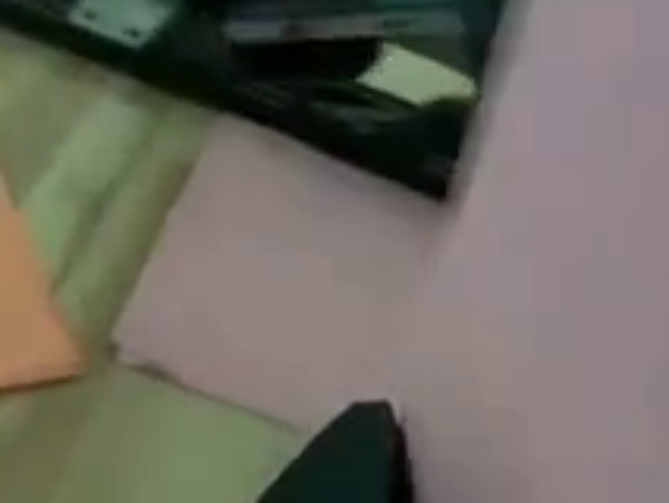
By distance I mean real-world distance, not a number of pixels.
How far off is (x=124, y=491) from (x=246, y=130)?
306mm

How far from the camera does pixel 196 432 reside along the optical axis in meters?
0.492

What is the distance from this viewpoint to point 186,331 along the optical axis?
1.766ft

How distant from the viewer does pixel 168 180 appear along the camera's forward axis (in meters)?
0.626

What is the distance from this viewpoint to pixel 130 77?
0.691 metres

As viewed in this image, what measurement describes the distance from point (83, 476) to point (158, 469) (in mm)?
35

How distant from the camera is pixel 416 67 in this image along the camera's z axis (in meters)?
0.844

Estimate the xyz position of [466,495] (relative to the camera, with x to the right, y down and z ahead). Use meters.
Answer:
(0.011, 0.020, 0.083)

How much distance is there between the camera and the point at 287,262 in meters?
0.606

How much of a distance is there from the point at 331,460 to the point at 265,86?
0.626 m

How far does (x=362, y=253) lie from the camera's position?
0.638 meters

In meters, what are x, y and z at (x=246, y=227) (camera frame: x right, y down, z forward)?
(-0.054, -0.014, 0.618)

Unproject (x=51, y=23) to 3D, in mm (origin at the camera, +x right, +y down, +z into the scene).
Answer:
(-192, -154, 683)

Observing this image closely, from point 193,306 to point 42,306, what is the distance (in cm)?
8.1

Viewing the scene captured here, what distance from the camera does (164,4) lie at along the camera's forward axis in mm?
724

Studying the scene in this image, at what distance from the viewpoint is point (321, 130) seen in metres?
0.696

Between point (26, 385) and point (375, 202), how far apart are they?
0.285m
